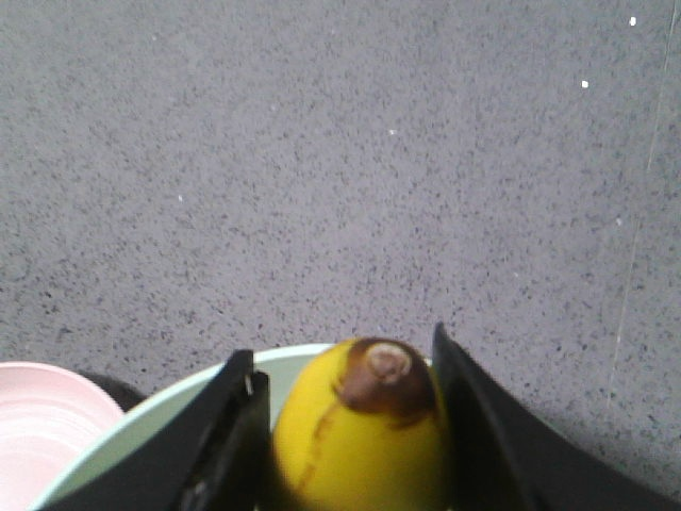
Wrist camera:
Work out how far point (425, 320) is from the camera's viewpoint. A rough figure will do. It's 28 centimeters away.
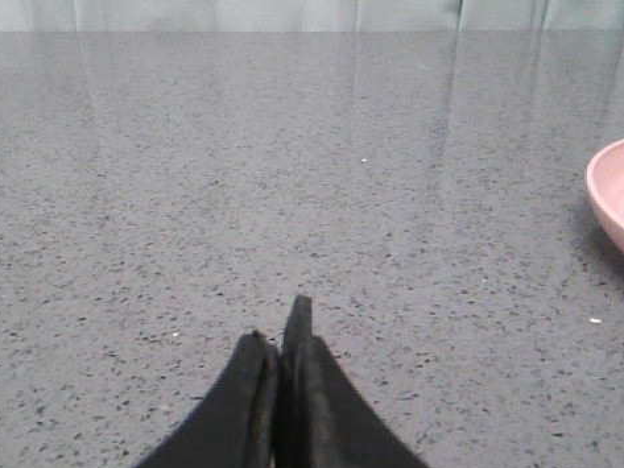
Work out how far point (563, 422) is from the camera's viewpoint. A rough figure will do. It's 21 centimeters away.
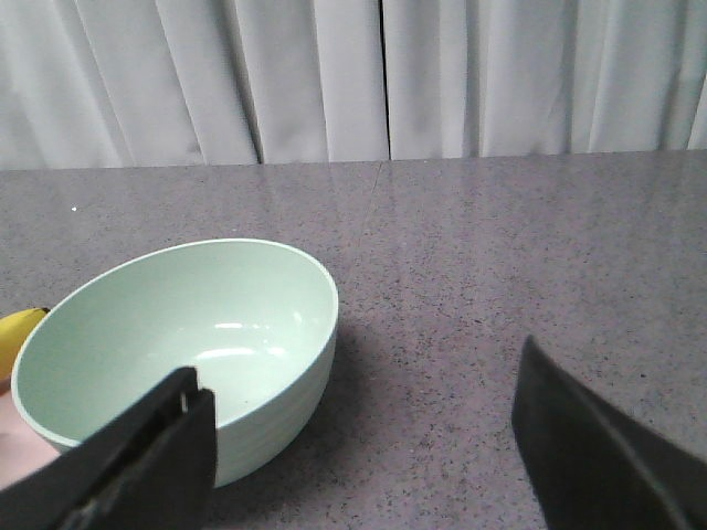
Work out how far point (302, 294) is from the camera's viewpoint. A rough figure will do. It's 41 centimeters away.
